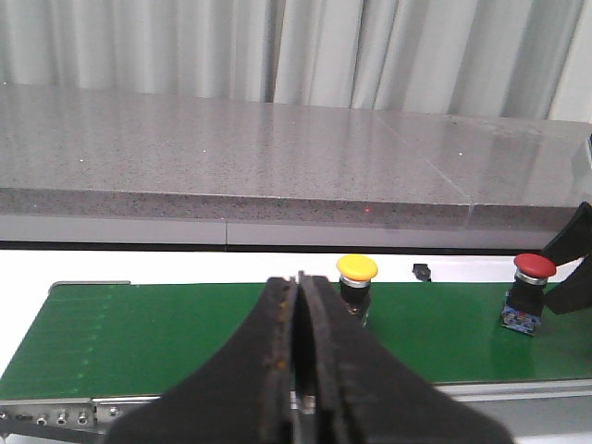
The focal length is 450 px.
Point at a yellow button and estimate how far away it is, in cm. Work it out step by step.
Position in the image: (356, 267)
Endpoints: (338, 267), (376, 267)
Span in the image = 376 − 338 = 38 px
Physical span ≈ 3.7 cm
Depth = focal length × physical span ÷ span in the image = 450 × 3.7 ÷ 38 = 43.8 cm
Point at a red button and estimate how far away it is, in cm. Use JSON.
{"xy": [535, 265], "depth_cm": 45.7}
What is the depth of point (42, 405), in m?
0.341
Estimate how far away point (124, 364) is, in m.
0.383
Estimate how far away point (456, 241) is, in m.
0.740
